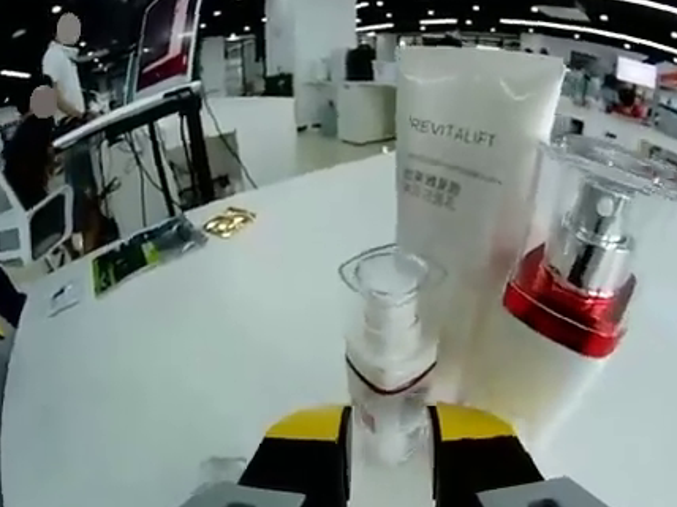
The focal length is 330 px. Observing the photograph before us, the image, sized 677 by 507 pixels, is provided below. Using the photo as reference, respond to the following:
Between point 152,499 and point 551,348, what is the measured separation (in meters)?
0.218

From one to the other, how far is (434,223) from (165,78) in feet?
2.015

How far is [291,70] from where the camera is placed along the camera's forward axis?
3.789 metres

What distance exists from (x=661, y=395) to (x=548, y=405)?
19.8cm

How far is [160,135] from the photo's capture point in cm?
141.5

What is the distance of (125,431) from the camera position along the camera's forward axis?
0.572ft

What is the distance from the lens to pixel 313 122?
412.7 centimetres

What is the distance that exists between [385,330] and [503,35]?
6.153 meters

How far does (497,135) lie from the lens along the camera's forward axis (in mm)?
79

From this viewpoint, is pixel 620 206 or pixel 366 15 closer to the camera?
pixel 620 206

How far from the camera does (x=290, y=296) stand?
29.3 cm

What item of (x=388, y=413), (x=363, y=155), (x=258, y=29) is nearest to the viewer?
(x=388, y=413)

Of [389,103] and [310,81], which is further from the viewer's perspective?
[310,81]

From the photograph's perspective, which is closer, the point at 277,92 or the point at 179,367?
the point at 179,367

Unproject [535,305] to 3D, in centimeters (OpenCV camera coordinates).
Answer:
(5.0, 1.3, 7.4)

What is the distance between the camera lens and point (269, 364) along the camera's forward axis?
0.228 metres

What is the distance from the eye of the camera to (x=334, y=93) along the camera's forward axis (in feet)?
12.048

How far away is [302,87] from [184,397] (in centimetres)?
432.2

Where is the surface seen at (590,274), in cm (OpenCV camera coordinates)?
(6.0, 0.5, 6.4)

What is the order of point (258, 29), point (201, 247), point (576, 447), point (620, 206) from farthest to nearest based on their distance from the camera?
point (258, 29) → point (201, 247) → point (576, 447) → point (620, 206)

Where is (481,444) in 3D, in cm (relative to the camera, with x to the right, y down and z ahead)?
(3.8, 5.4, 7.6)

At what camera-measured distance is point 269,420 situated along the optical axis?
0.616ft
